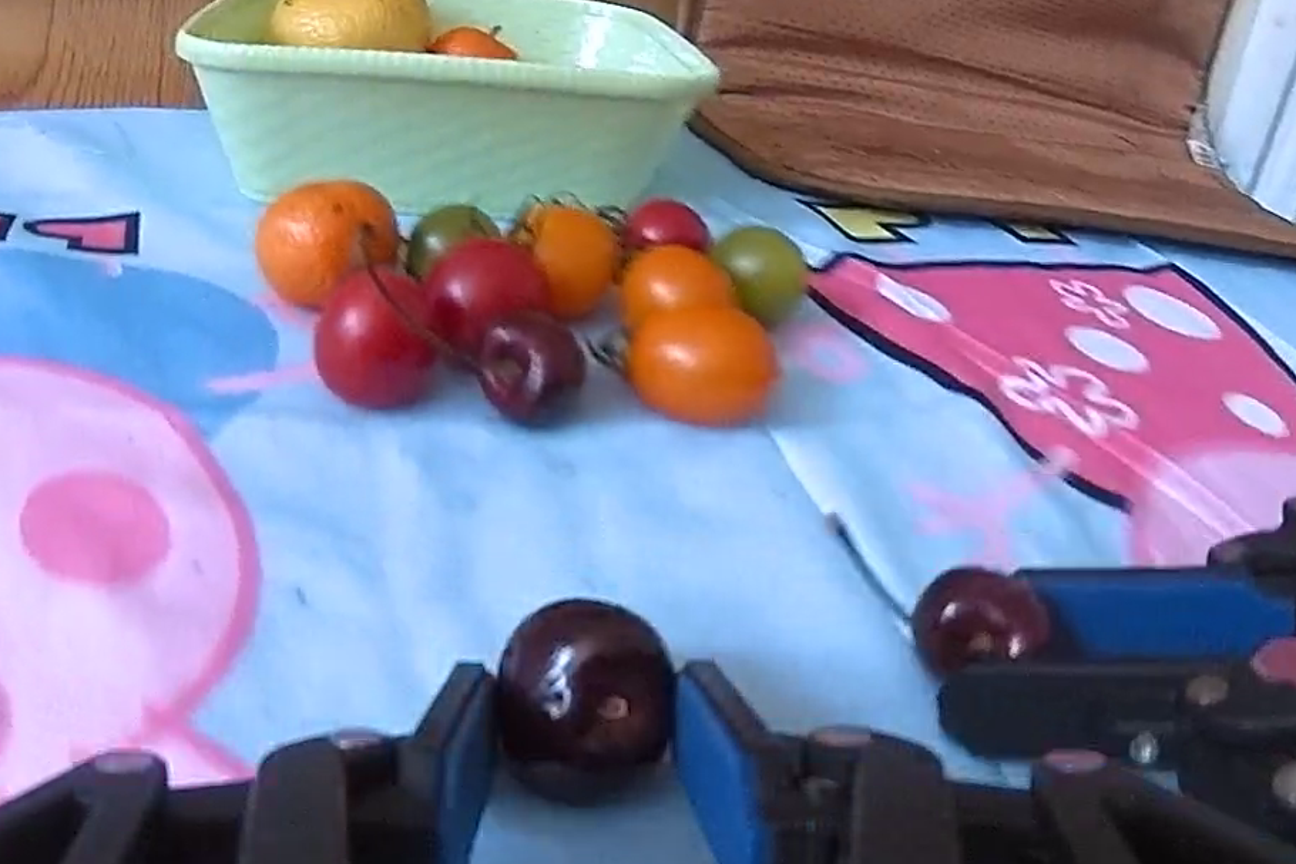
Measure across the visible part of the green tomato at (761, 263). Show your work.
True size ≈ 2.7 cm
Endpoints: (740, 227), (791, 313)
Apparent size = √((791 - 740)² + (313 - 227)²) = 100 px
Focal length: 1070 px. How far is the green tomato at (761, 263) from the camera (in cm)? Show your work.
Distance = focal length · true size / apparent size = 1070 · 2.7 / 100 = 28.9 cm
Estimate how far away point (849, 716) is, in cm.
17.8
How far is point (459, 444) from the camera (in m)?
0.225
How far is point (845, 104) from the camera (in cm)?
50.1
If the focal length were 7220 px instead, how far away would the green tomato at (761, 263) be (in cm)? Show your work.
Distance = focal length · true size / apparent size = 7220 · 2.7 / 100 = 194.9 cm
